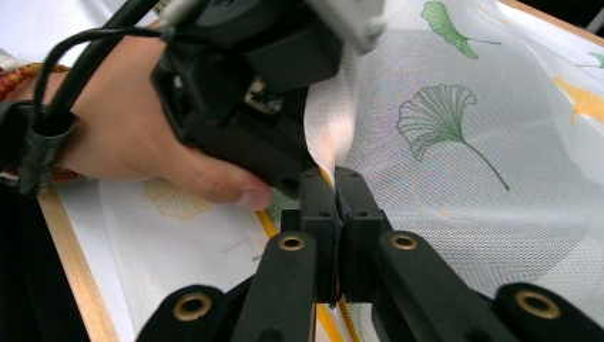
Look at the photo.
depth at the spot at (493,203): 20.3 cm
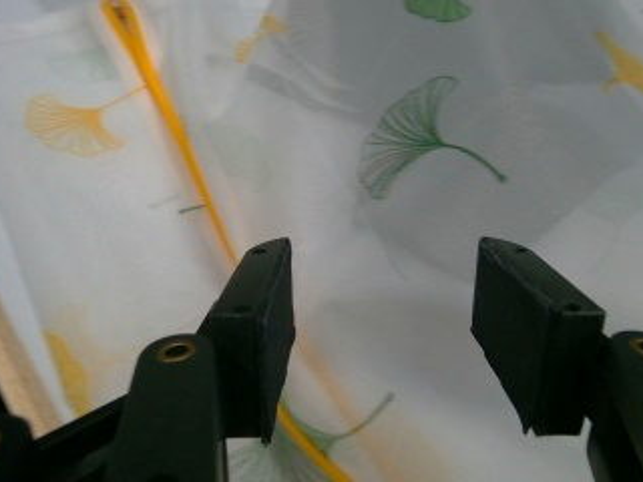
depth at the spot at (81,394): 15.7 cm
